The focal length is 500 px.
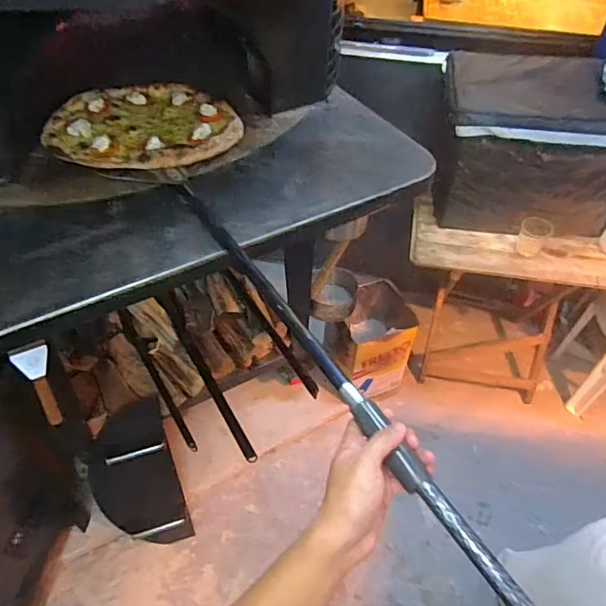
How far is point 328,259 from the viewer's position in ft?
4.886

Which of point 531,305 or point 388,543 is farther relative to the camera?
point 531,305

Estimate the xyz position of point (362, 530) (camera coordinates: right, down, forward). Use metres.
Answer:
(0.052, 0.201, 0.437)

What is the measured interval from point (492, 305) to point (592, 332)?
37.7 cm

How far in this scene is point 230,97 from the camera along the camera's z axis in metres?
0.986

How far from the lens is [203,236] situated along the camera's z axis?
2.415 feet

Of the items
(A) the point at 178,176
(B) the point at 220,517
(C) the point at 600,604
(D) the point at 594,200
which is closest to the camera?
(A) the point at 178,176

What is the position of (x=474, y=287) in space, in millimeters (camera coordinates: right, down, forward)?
(692, -59, 2051)

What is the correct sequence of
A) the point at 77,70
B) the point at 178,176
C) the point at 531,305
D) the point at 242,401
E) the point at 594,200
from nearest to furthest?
the point at 178,176 < the point at 77,70 < the point at 594,200 < the point at 242,401 < the point at 531,305

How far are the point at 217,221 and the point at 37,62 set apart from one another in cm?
43.2

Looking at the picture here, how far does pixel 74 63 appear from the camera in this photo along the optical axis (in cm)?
90.7

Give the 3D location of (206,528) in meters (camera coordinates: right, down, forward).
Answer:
(-0.302, 0.704, 1.538)

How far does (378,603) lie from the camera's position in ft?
4.635

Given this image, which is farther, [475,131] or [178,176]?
[475,131]

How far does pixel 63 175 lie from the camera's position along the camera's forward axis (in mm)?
794

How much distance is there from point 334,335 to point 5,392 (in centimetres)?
100.8

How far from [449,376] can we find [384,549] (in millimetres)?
722

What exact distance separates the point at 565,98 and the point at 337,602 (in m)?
1.514

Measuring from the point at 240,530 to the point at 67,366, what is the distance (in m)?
0.725

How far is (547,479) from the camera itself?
187.1cm

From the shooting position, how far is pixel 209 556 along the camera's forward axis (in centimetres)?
149.5

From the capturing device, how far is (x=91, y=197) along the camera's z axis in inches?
30.27

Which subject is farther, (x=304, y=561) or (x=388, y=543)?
(x=388, y=543)
